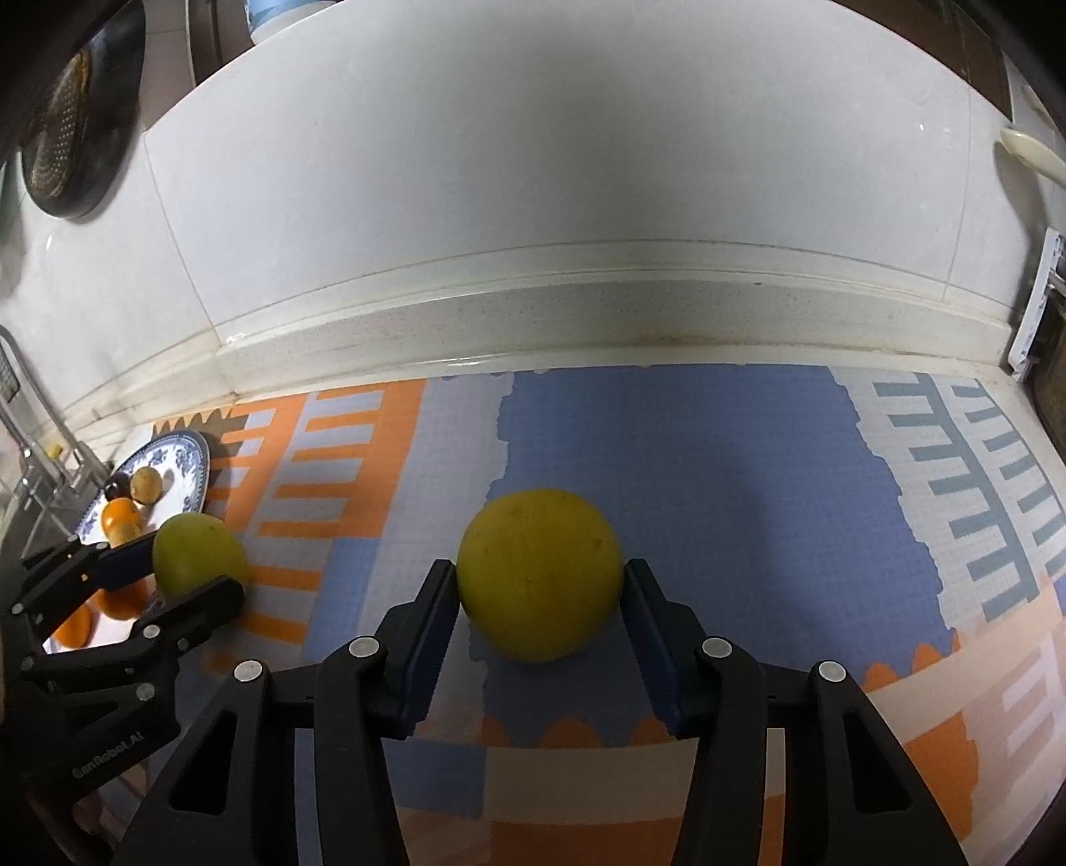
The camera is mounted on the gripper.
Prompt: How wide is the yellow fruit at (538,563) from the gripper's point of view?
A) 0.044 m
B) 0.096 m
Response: A

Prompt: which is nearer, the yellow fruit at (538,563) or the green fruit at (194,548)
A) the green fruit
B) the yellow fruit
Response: B

